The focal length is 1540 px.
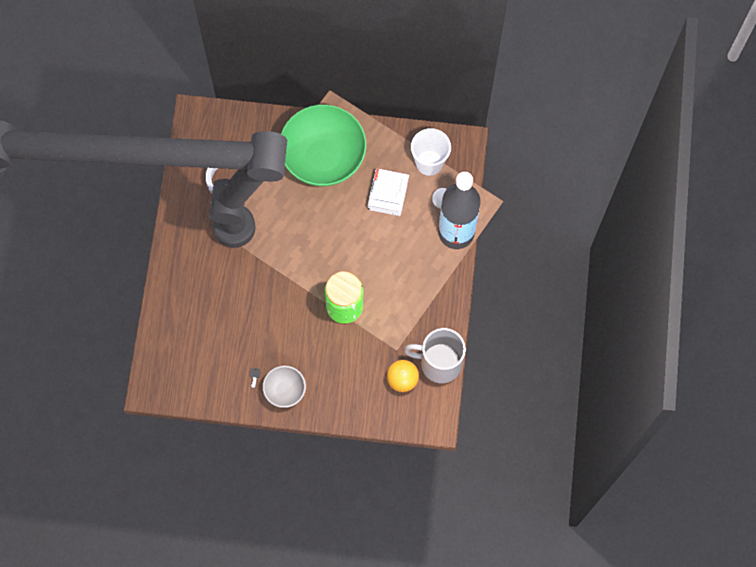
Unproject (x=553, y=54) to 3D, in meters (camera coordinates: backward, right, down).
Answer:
(-4.130, 0.471, -0.615)

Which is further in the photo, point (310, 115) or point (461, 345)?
point (310, 115)

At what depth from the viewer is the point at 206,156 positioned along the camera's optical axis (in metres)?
2.804

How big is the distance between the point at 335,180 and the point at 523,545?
1.090 metres

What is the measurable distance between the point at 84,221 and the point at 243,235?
947 mm

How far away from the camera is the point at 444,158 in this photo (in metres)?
3.219

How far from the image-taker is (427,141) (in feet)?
10.577

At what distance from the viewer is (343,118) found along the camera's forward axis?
3.245 meters

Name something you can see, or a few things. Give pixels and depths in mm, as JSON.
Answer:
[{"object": "box", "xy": [387, 192], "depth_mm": 3204}, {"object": "bowl", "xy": [283, 386], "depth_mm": 3107}]

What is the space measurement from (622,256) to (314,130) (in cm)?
71.0

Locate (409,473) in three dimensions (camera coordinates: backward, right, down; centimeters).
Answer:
(-378.7, 7.8, 46.9)

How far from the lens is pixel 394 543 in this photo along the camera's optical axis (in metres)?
3.736

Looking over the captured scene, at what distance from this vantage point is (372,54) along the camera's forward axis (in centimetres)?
359.3

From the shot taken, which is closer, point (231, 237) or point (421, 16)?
point (231, 237)

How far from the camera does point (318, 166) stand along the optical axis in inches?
127.93

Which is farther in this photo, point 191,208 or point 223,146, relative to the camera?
point 191,208

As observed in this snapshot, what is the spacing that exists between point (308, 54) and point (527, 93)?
730 millimetres

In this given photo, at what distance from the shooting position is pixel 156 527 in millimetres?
3746
